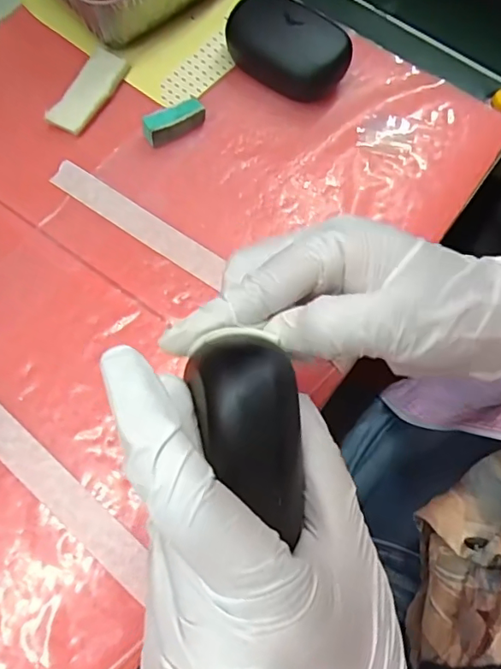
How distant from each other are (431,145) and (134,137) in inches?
7.94

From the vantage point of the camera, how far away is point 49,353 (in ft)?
0.972

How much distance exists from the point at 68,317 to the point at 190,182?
0.380 feet

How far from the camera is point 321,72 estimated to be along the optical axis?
1.115 ft

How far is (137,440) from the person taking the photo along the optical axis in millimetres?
132

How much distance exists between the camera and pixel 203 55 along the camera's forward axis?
1.210 ft

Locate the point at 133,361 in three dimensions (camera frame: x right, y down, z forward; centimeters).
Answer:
(-3.2, 0.7, 14.3)

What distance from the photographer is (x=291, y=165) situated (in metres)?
0.343

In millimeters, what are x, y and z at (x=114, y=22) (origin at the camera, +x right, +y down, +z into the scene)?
(-88, -202, 338)

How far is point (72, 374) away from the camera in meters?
0.292

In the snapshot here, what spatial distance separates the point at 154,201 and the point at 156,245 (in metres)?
0.031

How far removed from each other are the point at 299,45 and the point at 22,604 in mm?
357

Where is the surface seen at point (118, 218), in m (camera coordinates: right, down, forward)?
(-0.083, -0.073, 0.326)

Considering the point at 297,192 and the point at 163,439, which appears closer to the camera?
the point at 163,439

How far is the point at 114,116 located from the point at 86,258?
10.6 centimetres

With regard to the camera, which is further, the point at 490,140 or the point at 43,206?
the point at 490,140

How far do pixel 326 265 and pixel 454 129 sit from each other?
235 millimetres

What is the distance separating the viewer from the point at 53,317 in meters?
0.303

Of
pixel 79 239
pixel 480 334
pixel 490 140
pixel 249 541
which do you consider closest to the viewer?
pixel 249 541

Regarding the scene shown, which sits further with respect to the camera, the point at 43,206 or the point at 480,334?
the point at 43,206

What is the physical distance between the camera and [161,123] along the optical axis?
33.2 centimetres

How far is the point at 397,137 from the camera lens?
357 mm

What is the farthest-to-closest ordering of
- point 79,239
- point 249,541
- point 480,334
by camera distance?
point 79,239 > point 480,334 > point 249,541
